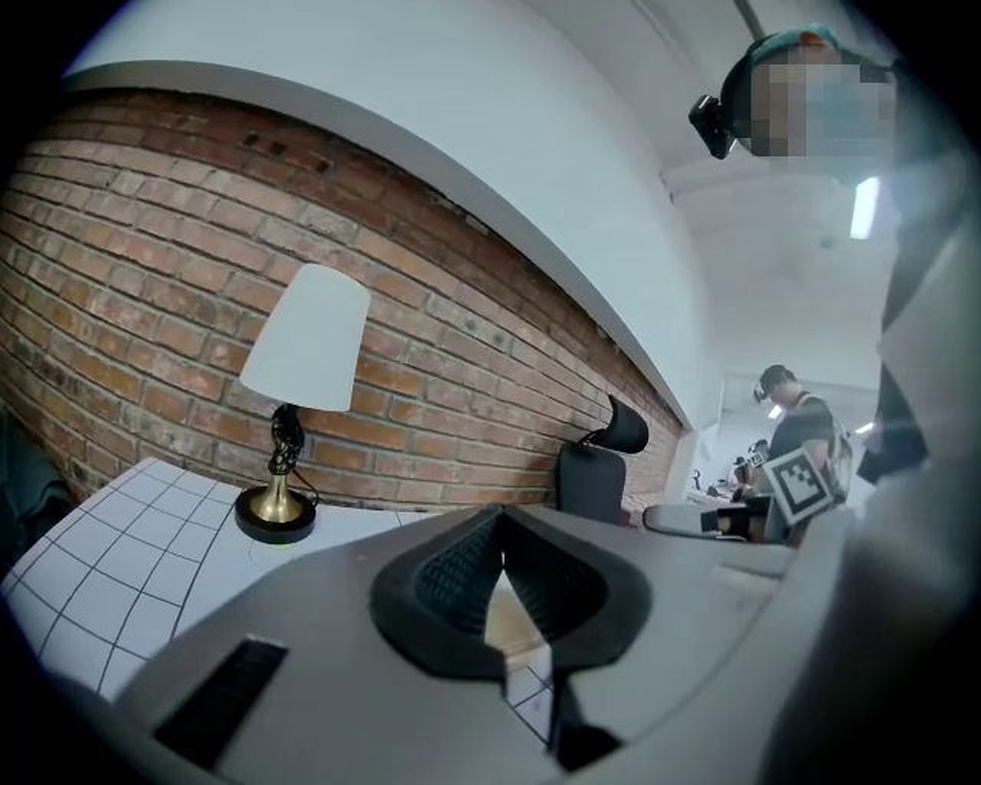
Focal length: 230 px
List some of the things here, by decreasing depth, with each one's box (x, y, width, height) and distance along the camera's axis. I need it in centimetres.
- black office chair: [556, 396, 92, 128], 70.9 cm
- white table lamp: [236, 264, 133, 280], 22.9 cm

